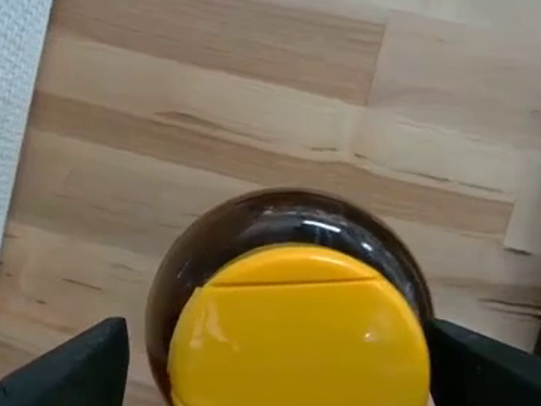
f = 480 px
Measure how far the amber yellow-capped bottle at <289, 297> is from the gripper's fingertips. 2.7 cm.
